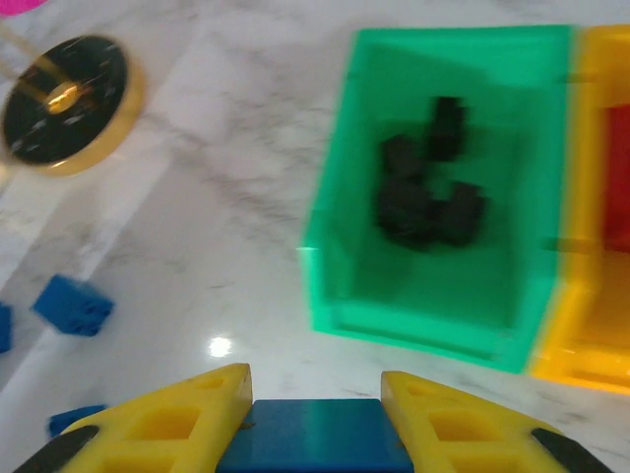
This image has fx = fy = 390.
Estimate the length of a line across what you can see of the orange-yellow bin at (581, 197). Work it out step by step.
Physical size ≈ 17.6 cm
Edges: (580, 38), (580, 385)
Size in the image = 385 - 38 = 347 px
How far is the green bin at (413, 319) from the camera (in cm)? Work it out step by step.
Physical size ≈ 18.3 cm
Edges: (422, 349), (443, 28)
Size in the image = √((443 - 422)² + (349 - 28)²) = 322 px
Depth = focal length × physical size / size in the image = 390 × 18.3 / 322 = 22.2 cm
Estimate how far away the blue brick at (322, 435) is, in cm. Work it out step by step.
Physical size ≈ 3.1 cm
Edges: (235, 435), (397, 435)
Size in the image = 397 - 235 = 162 px
Depth = focal length × physical size / size in the image = 390 × 3.1 / 162 = 7.5 cm
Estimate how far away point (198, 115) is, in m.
0.352
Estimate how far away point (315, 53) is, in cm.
34.1
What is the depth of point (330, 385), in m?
0.251
